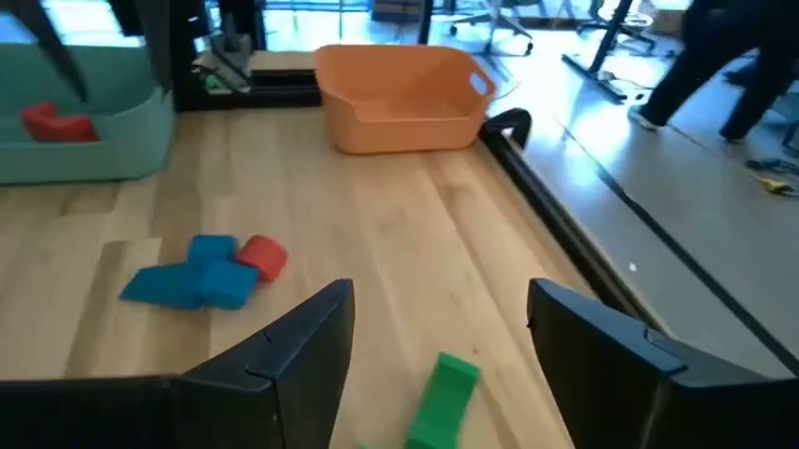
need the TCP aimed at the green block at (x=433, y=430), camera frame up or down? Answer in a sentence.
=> The gripper should go down.
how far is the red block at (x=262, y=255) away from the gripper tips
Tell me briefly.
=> About 24.8 cm straight-line.
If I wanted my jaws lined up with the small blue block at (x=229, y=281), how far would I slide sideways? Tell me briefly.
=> Looks like 14.4 cm to the left.
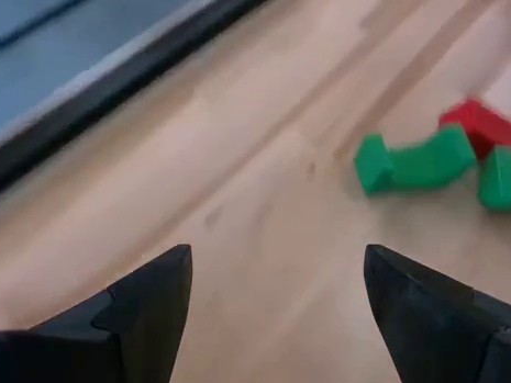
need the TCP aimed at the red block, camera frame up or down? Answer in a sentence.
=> The gripper should go up.
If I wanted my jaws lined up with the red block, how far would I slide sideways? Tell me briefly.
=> Looks like 14.8 cm to the right.
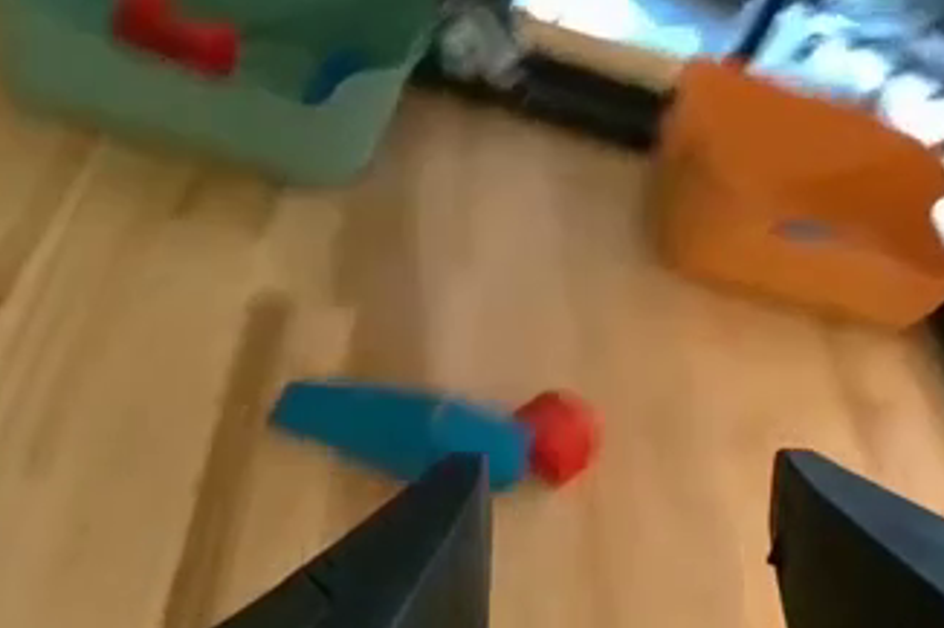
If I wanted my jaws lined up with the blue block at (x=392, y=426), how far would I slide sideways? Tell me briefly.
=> Looks like 7.3 cm to the left.
